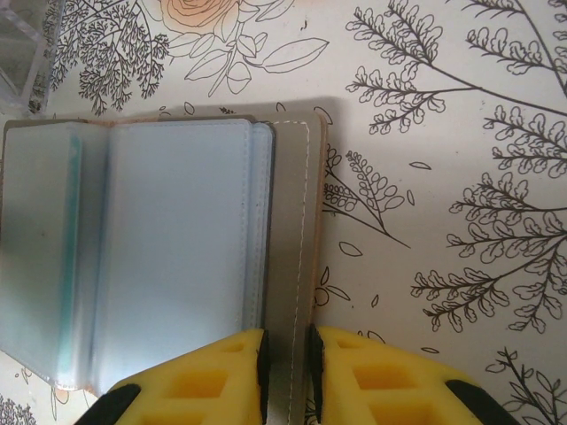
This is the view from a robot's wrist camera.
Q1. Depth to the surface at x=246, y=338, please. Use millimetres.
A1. 83 mm

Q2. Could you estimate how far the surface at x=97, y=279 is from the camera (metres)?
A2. 0.116 m

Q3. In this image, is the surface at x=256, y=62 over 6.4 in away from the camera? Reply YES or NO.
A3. NO

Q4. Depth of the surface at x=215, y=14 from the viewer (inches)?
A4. 4.4 in

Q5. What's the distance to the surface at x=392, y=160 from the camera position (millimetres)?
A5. 87 mm

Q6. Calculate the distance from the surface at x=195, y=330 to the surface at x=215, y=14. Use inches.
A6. 3.9 in

